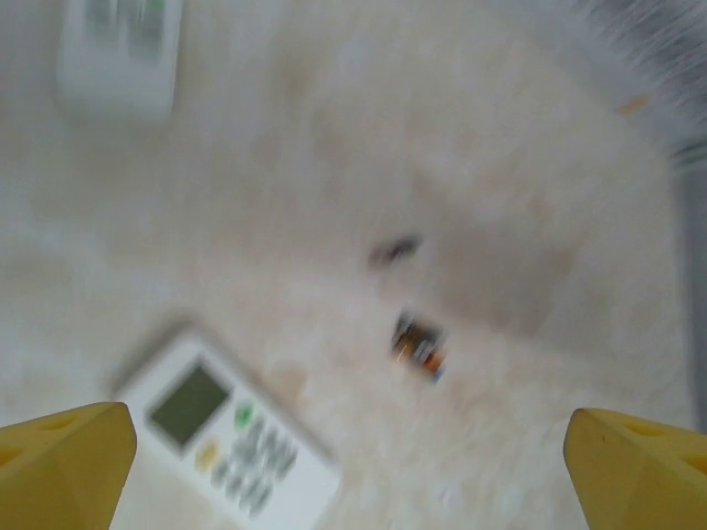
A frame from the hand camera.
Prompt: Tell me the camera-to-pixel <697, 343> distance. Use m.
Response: 0.641 m

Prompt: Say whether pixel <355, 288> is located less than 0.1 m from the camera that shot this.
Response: No

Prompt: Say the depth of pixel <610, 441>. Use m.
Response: 0.079 m

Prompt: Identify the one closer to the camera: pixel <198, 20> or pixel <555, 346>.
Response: Pixel <198, 20>

